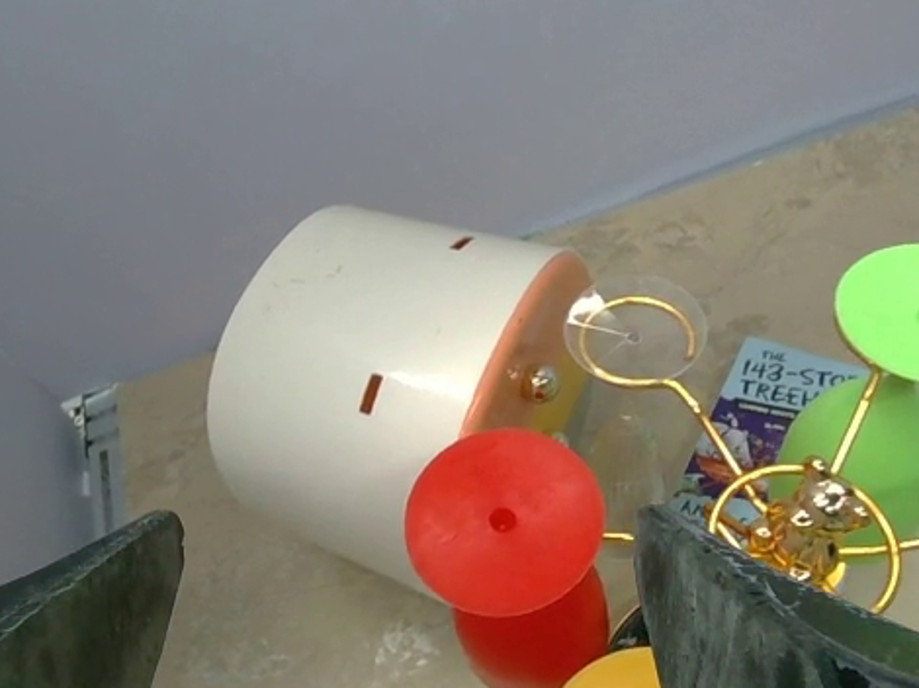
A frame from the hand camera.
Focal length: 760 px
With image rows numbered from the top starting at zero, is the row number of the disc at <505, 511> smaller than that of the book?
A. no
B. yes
A
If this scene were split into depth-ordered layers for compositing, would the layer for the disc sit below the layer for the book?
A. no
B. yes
A
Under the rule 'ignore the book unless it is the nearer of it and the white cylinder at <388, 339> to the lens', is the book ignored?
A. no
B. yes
B
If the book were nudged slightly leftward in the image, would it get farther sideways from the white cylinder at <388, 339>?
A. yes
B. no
B
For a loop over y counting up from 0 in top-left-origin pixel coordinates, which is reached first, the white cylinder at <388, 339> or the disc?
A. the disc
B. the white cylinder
B
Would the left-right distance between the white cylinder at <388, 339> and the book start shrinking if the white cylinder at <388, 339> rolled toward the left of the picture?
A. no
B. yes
A
